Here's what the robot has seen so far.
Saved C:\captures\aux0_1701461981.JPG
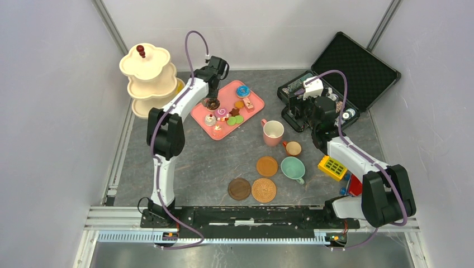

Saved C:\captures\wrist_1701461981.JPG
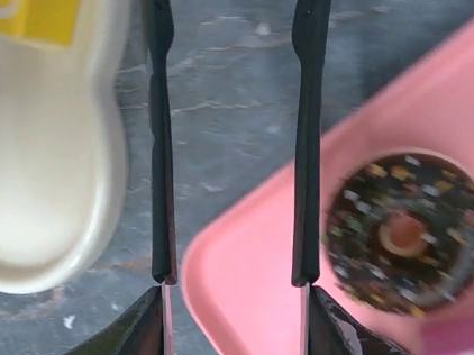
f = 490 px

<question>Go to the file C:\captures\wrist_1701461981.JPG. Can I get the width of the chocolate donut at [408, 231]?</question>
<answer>Maybe 64 millimeters.</answer>
